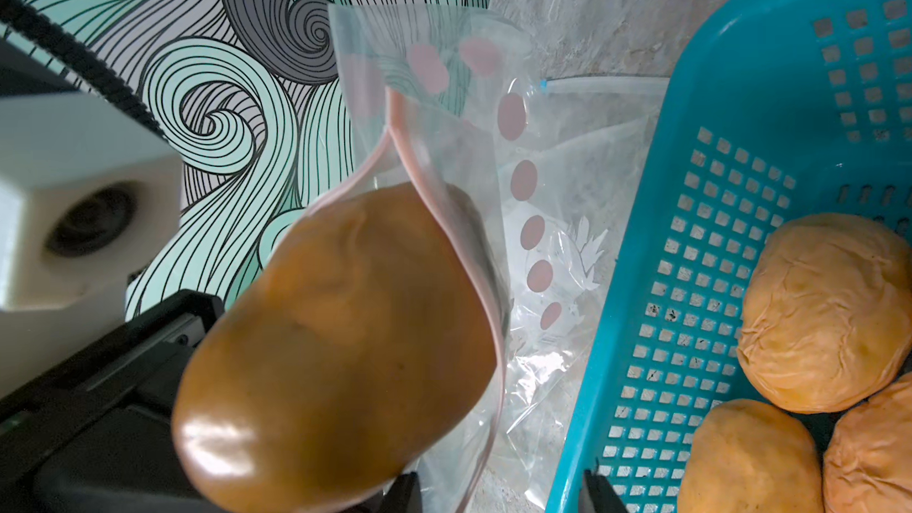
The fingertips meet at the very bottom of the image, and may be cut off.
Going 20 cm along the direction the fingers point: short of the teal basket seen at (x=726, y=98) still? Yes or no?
No

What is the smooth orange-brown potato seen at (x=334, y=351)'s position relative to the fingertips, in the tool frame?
3.8 cm to the left, 3.9 cm up and 0.5 cm forward to get there.

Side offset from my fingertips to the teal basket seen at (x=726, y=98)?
Estimate: 11.2 cm to the right.

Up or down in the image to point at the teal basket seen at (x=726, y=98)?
Up in the wrist-cam view.

